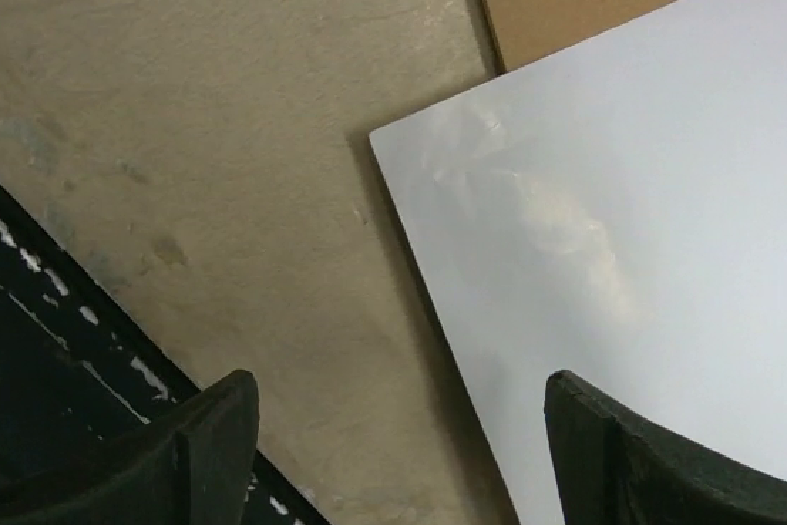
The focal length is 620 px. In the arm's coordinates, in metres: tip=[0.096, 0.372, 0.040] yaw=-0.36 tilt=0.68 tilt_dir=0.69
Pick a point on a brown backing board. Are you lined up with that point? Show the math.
Brown backing board: pixel (550, 4)
Where the gripper would land if lowered vertically: (358, 338)
Gap right in the image ≈ 0.055 m
Gap up in the image ≈ 0.090 m
Image right, in the arm's axes = (cos(yaw), sin(yaw)) = (cos(-0.36), sin(-0.36)) = (0.936, -0.352)
Image up, in the arm's axes = (-sin(yaw), cos(yaw)) = (0.352, 0.936)
Move = gap right × image right + gap up × image up = 0.055 × (0.936, -0.352) + 0.090 × (0.352, 0.936) = (0.083, 0.065) m
Target = tip + move = (0.096, 0.372) + (0.083, 0.065) = (0.179, 0.437) m
Length of the move = √(0.083² + 0.065²) = 0.105 m
Lined up (within 0.02 m)? 0.105 ≥ 0.02, so no
